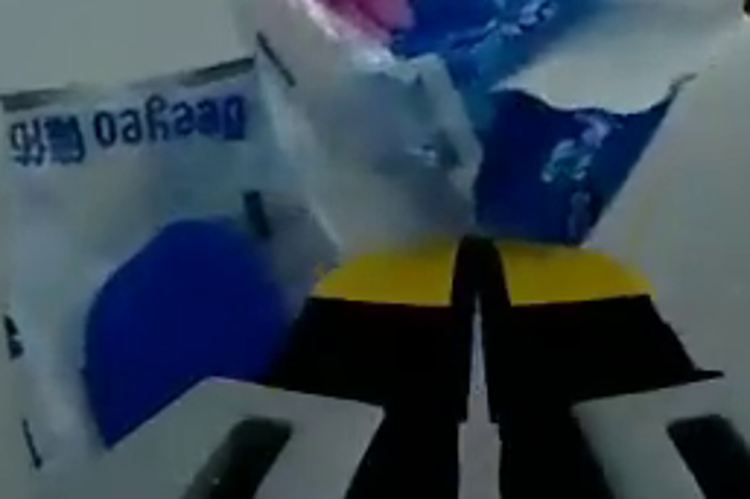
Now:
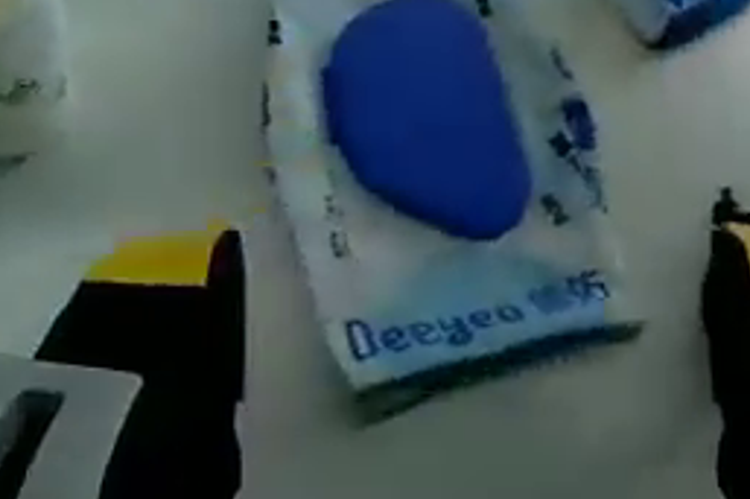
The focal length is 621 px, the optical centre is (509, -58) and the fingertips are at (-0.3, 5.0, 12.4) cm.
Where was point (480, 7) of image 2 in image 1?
[254, 226]
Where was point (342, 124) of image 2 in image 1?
[116, 434]
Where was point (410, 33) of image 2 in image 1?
[173, 286]
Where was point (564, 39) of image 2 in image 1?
[368, 241]
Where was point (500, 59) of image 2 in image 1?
[286, 288]
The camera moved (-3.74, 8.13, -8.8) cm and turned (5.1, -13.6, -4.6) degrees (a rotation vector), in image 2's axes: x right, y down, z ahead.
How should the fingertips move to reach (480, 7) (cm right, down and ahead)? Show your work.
In image 1: (254, 226)
Lens distortion: too large to triangulate
Estimated depth ~ 27.4 cm
Right of the camera = (x - centre x) * depth / focal length = (480 - 509) * 27.4 / 621 = -1.3 cm
Down from the camera = (y - centre y) * depth / focal length = (7 - (-58)) * 27.4 / 621 = 2.9 cm
From the fingertips = (right, down, depth) - fingertips = (-1.3, 2.9, 27.4) - (-0.3, 5.0, 12.4) = (-1.0, -2.1, 15.0) cm
Would closing now pinch that exact spot? no
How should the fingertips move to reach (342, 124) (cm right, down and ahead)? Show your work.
In image 1: (116, 434)
Lens distortion: too large to triangulate
Estimated depth ~ 21.3 cm
Right of the camera ~ -6.0 cm
Down from the camera ~ 6.6 cm
From the fingertips = (right, down, depth) - fingertips = (-6.0, 6.6, 21.3) - (-0.3, 5.0, 12.4) = (-5.7, 1.6, 8.9) cm
Would closing now pinch that exact spot? no
